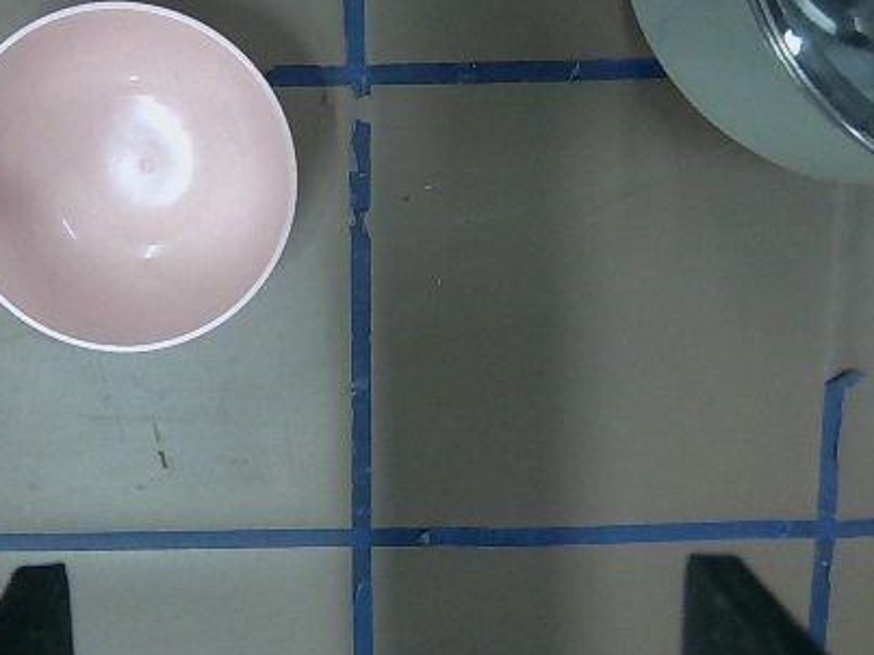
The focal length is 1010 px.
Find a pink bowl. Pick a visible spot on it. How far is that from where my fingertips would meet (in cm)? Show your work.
Where the fingertips would meet: pixel (370, 588), depth ≈ 16.0 cm
Pink bowl: pixel (120, 157), depth ≈ 48.3 cm
Ahead = object depth - fingertip depth = 48.3 - 16.0 = 32.3 cm
Right of the fingertips ≈ -9.5 cm
Down from the fingertips ≈ -9.1 cm
Distance = sqrt(ahead^2 + right^2 + down^2) = sqrt(32.3^2 + (-9.5)^2 + (-9.1)^2) = 34.9 cm
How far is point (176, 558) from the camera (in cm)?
52.7
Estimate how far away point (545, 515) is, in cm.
52.1
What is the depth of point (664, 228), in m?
0.50
